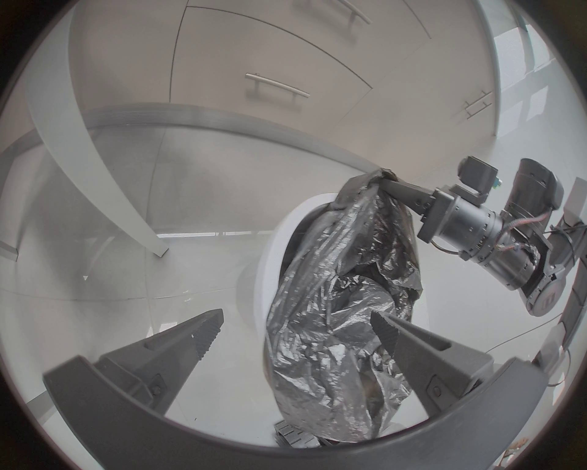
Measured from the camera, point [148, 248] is 0.193 meters away.
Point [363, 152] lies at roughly 0.565 meters from the camera.
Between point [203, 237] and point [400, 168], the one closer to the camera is point [203, 237].
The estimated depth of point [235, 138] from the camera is 0.439 meters.
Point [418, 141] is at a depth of 0.502 meters.
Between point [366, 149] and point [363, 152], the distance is 0.019 meters.
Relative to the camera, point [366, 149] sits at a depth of 0.546 meters.
